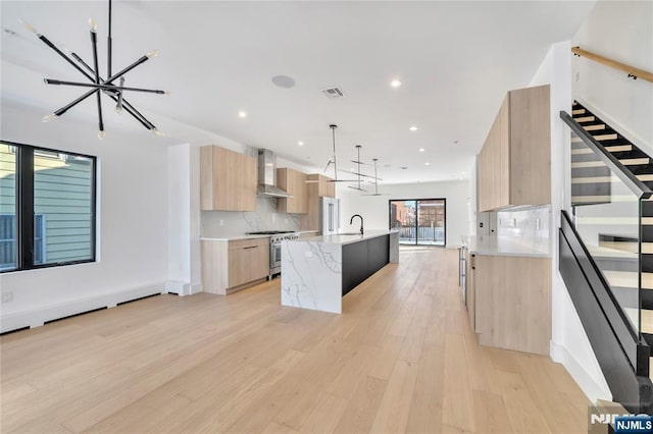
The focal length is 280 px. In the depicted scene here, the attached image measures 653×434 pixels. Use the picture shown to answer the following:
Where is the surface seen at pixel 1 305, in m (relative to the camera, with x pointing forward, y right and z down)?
(3.05, -3.60, 0.98)

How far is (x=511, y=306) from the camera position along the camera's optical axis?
8.48 ft

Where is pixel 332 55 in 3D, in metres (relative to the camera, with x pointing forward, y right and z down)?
(2.62, 0.05, -1.54)

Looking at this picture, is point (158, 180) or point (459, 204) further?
point (459, 204)

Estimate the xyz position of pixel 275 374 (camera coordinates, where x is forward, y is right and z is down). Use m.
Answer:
(2.20, -0.40, 1.26)

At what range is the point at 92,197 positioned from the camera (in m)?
3.98

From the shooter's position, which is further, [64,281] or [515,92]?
[64,281]

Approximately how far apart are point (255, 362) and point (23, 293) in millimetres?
3051

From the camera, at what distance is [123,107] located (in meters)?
2.07

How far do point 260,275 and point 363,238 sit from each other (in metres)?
2.19

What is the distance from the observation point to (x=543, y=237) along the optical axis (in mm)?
2672

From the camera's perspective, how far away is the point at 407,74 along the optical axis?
2.97 metres

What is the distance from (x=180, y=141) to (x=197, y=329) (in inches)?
122

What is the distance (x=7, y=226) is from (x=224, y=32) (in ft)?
11.2

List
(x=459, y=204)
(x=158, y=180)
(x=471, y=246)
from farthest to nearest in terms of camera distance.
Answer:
(x=459, y=204)
(x=158, y=180)
(x=471, y=246)

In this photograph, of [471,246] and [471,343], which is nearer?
[471,343]

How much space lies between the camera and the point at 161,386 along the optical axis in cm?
205

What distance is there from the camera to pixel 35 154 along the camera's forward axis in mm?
3412

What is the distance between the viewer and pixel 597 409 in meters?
1.76

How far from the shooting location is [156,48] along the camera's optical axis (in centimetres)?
254

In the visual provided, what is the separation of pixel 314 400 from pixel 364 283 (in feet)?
11.1

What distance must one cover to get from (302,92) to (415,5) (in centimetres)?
167

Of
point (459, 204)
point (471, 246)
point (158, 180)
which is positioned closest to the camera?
point (471, 246)
